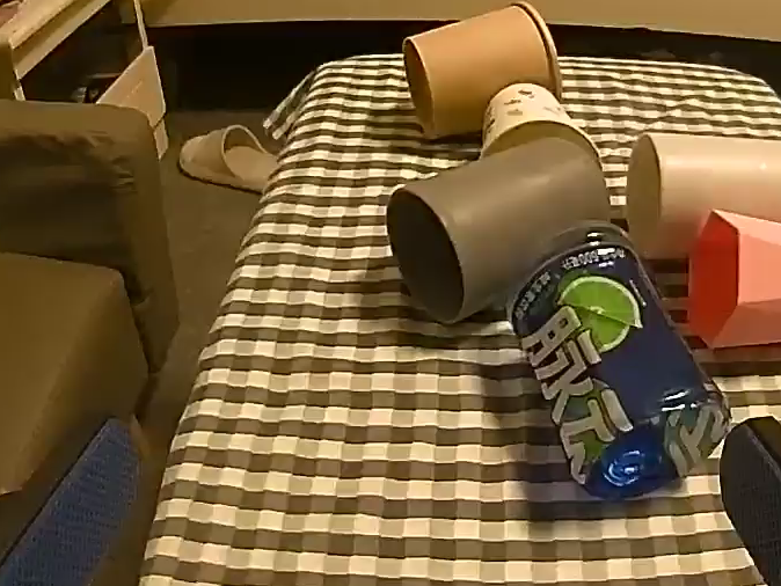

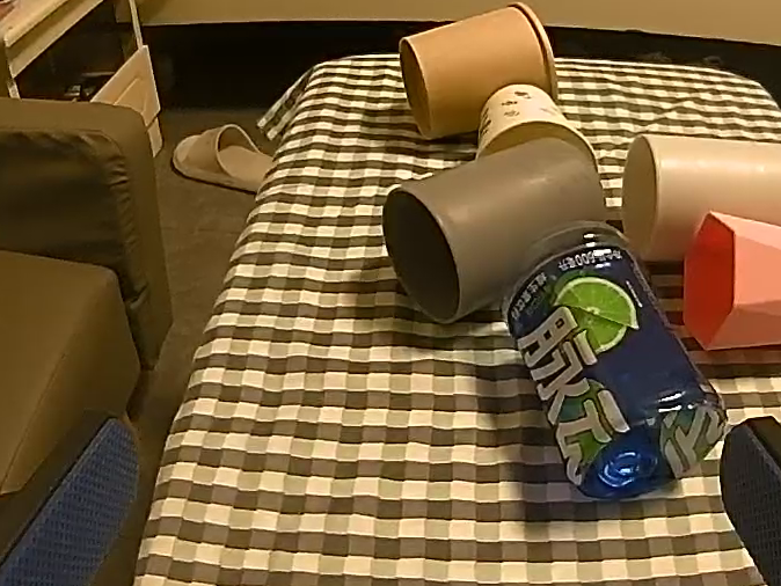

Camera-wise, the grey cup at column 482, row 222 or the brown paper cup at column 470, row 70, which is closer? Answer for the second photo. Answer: the grey cup
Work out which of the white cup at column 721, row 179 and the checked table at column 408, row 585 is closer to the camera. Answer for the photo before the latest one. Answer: the checked table
